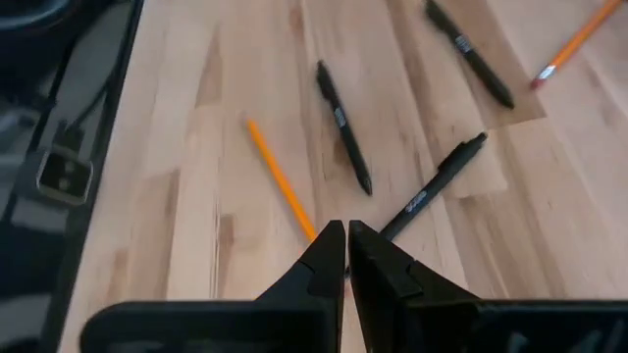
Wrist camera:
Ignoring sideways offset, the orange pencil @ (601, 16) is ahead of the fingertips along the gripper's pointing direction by 18.2 centimeters.
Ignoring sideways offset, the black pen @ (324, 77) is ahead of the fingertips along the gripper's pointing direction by 20.9 centimeters.
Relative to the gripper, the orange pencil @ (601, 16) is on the right.
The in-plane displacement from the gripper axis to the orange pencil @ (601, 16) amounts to 20.9 centimeters right and 8.7 centimeters up.
